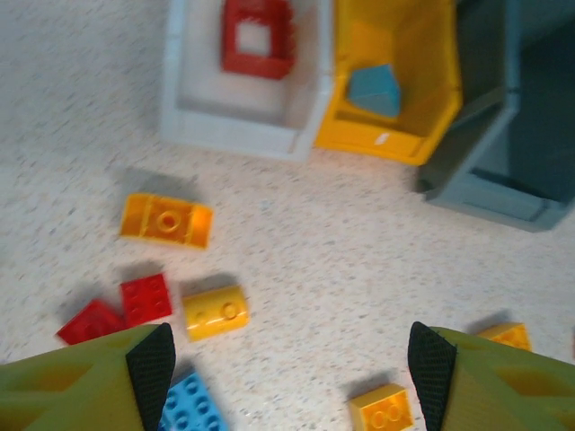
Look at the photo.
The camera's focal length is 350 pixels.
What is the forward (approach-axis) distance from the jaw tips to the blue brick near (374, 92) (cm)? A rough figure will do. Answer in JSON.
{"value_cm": 29}
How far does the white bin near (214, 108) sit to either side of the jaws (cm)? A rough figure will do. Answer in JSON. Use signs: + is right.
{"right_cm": -7}
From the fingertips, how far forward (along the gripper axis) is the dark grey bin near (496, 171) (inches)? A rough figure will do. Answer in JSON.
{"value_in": 13}
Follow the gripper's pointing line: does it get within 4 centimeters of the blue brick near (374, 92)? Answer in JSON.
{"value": false}
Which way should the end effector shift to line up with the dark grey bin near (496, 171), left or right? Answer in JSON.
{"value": "right"}
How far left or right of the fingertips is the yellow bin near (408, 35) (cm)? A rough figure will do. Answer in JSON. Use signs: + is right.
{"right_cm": 12}
